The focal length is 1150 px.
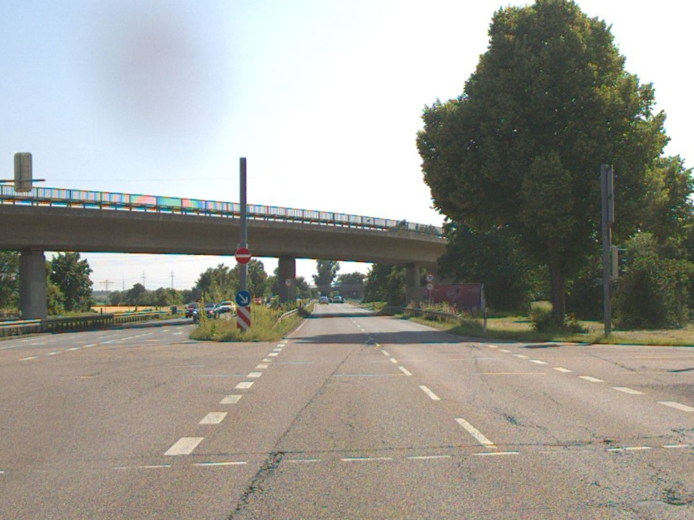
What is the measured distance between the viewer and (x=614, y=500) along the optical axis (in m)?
8.93

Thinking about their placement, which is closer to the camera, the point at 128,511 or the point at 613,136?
the point at 128,511

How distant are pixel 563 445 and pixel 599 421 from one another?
98.0 inches

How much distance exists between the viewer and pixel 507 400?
696 inches

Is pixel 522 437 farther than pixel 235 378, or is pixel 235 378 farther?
pixel 235 378

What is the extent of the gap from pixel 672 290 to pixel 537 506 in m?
58.4

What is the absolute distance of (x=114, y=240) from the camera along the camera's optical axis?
249 feet

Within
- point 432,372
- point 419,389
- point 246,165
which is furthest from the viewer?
point 246,165

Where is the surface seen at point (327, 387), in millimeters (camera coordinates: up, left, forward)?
(-2165, 354, 20501)

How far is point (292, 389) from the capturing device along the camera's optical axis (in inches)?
789

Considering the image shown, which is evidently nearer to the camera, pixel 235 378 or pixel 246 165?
pixel 235 378

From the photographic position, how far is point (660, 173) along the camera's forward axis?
49.7 meters

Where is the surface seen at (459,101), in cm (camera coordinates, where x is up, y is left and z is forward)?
(718, -535, 5492)

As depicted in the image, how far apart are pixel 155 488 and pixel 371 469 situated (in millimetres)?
2110

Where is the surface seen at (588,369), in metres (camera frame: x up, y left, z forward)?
(-2.30, -5.31, 25.22)

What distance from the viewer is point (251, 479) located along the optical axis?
9.81 m

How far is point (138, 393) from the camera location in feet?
62.7

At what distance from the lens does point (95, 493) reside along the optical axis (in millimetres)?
9128

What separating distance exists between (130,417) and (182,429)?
5.80ft

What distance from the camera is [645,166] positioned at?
50.1 metres

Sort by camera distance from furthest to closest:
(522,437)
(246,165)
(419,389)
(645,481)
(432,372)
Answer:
(246,165), (432,372), (419,389), (522,437), (645,481)

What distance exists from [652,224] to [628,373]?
28475mm

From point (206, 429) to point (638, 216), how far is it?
38.8m
